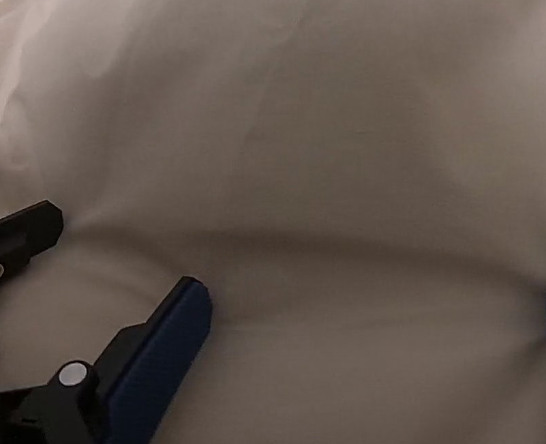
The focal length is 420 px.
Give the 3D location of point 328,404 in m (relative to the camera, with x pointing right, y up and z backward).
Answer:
(0.013, -0.052, -0.111)

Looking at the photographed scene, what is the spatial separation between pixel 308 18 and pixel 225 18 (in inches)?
1.27

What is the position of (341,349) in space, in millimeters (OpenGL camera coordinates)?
(18, -37, -117)

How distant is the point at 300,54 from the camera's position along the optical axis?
0.435 ft

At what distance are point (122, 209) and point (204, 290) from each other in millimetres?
45

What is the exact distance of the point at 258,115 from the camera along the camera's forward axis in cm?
13.3

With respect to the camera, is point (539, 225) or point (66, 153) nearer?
point (539, 225)

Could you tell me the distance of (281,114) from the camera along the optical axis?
13.1 centimetres

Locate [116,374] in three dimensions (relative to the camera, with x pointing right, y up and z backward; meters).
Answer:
(-0.035, -0.033, -0.082)

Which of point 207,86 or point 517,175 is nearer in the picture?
point 517,175

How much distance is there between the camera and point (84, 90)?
155 mm

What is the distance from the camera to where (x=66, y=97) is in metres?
0.158

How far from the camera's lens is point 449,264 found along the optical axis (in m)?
0.112

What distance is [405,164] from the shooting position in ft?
0.385

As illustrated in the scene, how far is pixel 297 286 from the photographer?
0.410 feet

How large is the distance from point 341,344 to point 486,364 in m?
0.042

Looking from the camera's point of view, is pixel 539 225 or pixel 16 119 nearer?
pixel 539 225

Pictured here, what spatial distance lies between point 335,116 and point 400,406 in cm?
8.8

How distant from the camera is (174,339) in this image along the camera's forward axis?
10.7 centimetres

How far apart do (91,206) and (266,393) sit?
0.298ft

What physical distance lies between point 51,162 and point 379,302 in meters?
0.137
